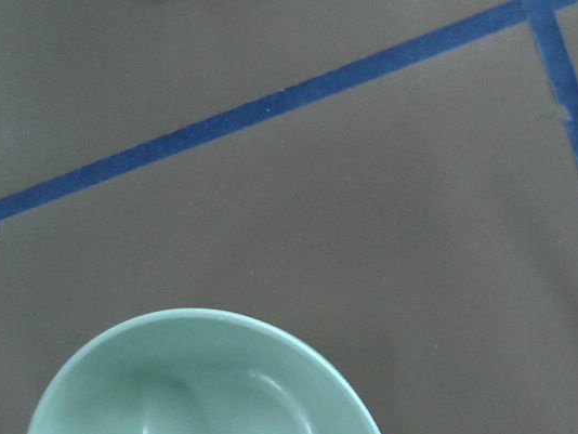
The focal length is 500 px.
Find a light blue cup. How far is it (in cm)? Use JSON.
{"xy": [193, 413], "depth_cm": 21.9}
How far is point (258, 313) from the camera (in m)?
0.223
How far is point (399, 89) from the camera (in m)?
0.208
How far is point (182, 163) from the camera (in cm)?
22.8
